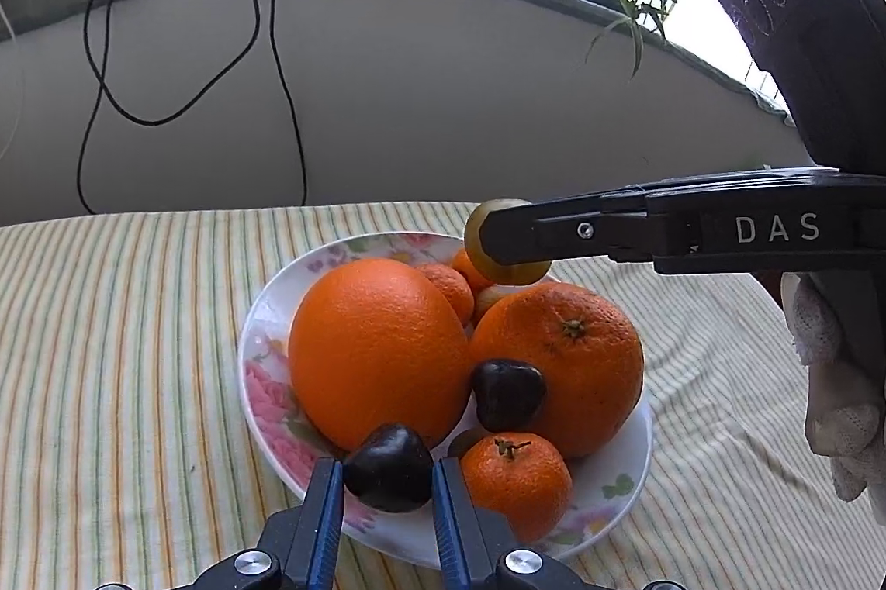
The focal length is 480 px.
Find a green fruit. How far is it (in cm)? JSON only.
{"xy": [475, 241], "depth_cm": 16.0}
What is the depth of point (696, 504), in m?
0.190
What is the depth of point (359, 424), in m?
0.150
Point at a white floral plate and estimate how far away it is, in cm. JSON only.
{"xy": [598, 494], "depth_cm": 16.2}
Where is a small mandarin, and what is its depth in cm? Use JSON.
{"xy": [514, 477], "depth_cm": 13.0}
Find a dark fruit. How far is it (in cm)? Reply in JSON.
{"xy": [506, 393], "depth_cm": 14.8}
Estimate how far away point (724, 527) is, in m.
0.182
